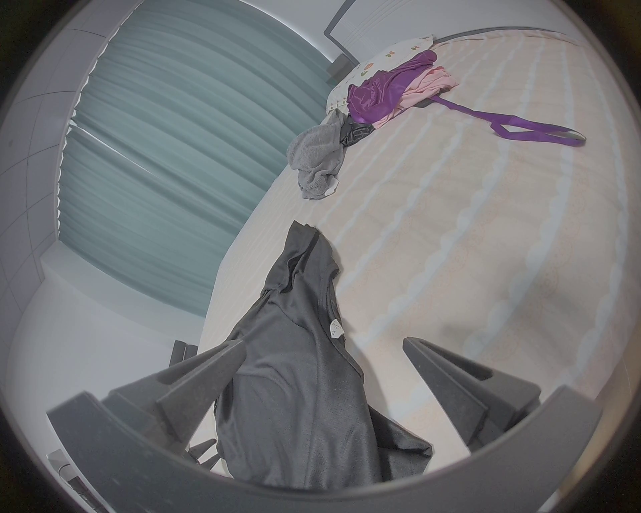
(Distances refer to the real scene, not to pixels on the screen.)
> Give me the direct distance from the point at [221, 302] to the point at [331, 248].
I get 71.1 cm.
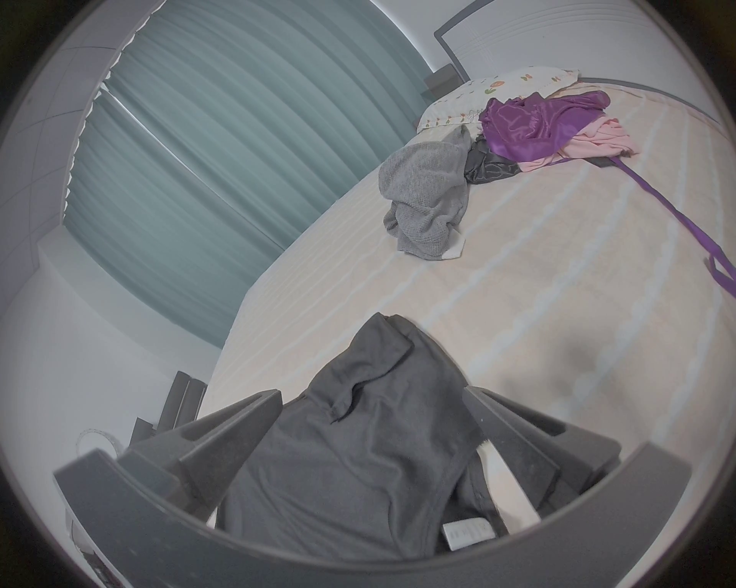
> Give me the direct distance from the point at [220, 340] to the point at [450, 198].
I get 262.1 cm.
